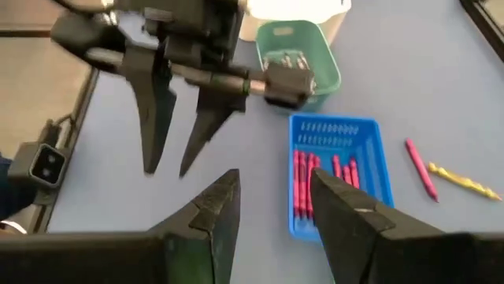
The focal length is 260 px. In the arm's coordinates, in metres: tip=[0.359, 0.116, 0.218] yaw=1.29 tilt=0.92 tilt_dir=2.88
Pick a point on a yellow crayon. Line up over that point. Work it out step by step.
Yellow crayon: pixel (461, 181)
Spot straight below the gripper: (263, 257)
Gap right in the image ~ 0.268 m
Gap up in the image ~ 0.095 m
Image right, in the arm's axes = (cos(yaw), sin(yaw)) = (cos(1.29), sin(1.29)) = (0.277, 0.961)
Image up, in the arm's axes = (-sin(yaw), cos(yaw)) = (-0.961, 0.277)
Move = gap right * image right + gap up * image up = 0.268 * (0.277, 0.961) + 0.095 * (-0.961, 0.277) = (-0.017, 0.284) m
New position = tip + move = (0.359, 0.116) + (-0.017, 0.284) = (0.342, 0.400) m
Length of the move = sqrt((-0.017)**2 + 0.284**2) = 0.285 m
Lined up before moving (within 0.02 m)? 0.285 >= 0.02, so no
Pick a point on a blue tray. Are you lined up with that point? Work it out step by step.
Blue tray: pixel (324, 135)
Spot straight below the gripper: (263, 257)
Gap right in the image ~ 0.087 m
Gap up in the image ~ 0.151 m
Image right, in the arm's axes = (cos(yaw), sin(yaw)) = (cos(1.29), sin(1.29)) = (0.277, 0.961)
Image up, in the arm's axes = (-sin(yaw), cos(yaw)) = (-0.961, 0.277)
Move = gap right * image right + gap up * image up = 0.087 * (0.277, 0.961) + 0.151 * (-0.961, 0.277) = (-0.121, 0.125) m
New position = tip + move = (0.359, 0.116) + (-0.121, 0.125) = (0.238, 0.241) m
Length of the move = sqrt((-0.121)**2 + 0.125**2) = 0.174 m
Lined up (within 0.02 m)? 0.174 >= 0.02, so no
